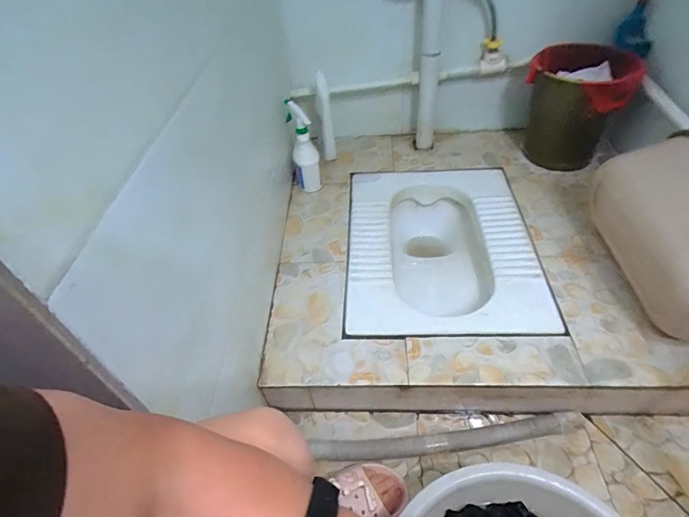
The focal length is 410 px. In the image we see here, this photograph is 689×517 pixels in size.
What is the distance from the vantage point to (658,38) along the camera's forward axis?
946 mm

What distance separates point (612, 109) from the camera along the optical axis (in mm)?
955

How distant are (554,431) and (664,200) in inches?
17.86

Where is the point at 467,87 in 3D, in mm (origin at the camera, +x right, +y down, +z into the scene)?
(343, -478, 1138)

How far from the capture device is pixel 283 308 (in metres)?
0.837

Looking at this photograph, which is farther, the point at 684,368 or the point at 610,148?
the point at 610,148

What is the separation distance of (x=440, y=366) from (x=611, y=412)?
32.7cm

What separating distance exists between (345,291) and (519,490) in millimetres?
451

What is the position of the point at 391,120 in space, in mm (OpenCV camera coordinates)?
(142, -420, 1239)

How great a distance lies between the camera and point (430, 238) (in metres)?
1.195

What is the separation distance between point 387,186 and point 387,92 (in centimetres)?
29.1

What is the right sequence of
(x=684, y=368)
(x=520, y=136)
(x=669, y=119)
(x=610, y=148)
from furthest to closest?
(x=520, y=136) → (x=610, y=148) → (x=669, y=119) → (x=684, y=368)

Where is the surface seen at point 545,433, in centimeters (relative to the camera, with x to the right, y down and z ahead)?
(35.4, 30.8, 71.7)

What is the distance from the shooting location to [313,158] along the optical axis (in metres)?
1.054

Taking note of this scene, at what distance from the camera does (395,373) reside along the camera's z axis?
2.354 feet

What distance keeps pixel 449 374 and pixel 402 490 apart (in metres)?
0.202

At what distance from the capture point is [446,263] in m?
1.076

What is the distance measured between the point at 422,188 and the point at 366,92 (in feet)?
1.047

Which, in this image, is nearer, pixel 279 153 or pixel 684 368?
pixel 684 368

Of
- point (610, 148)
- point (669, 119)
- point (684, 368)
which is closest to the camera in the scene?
point (684, 368)

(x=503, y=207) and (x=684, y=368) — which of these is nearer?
(x=684, y=368)

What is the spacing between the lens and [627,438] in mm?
720

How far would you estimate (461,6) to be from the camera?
0.997 metres
